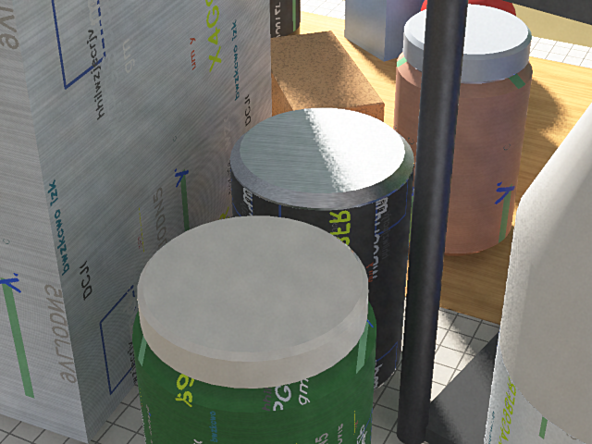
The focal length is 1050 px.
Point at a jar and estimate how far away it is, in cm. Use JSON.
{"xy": [255, 337], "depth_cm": 32.1}
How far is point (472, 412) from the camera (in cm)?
43.9
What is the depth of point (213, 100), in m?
0.474
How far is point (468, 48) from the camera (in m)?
0.479
